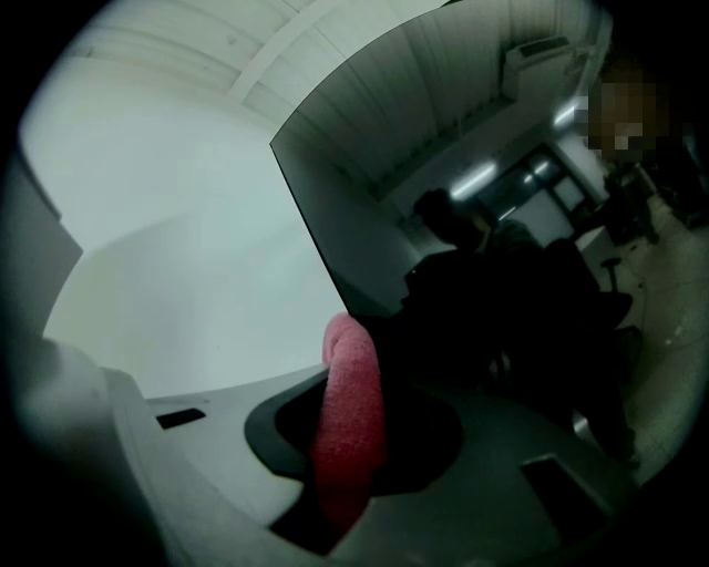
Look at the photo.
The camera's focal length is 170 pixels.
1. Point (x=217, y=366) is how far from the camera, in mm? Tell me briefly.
The distance between the lens and point (x=217, y=366) is 139 millimetres.
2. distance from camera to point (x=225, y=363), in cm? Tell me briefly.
Along the camera's viewing axis, point (x=225, y=363) is 14.3 centimetres out.
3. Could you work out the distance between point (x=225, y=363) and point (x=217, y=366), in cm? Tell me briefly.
Measured in 3D, the distance from point (x=225, y=363) to point (x=217, y=366) is 1.0 centimetres.
